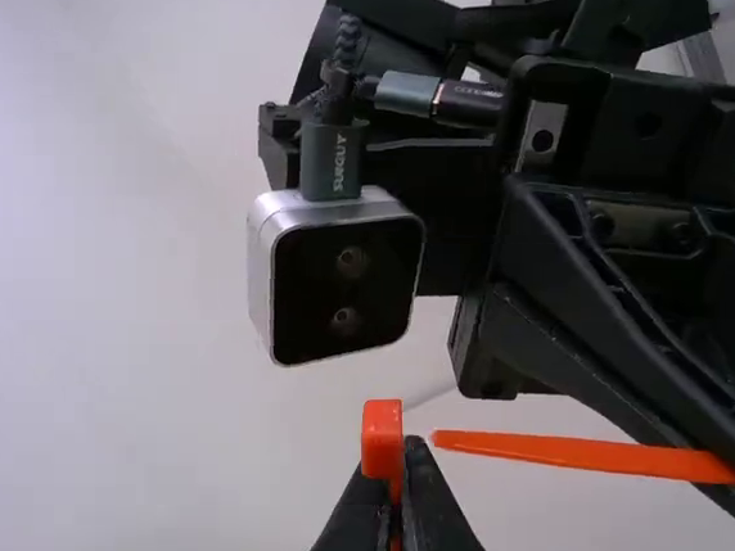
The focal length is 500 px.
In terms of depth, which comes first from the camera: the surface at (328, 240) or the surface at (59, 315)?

The surface at (328, 240)

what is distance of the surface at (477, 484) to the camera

74.9 cm

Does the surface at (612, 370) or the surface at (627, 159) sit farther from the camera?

The surface at (627, 159)

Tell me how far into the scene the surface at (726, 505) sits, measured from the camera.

7.8 cm

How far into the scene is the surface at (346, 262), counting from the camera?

12.2 cm

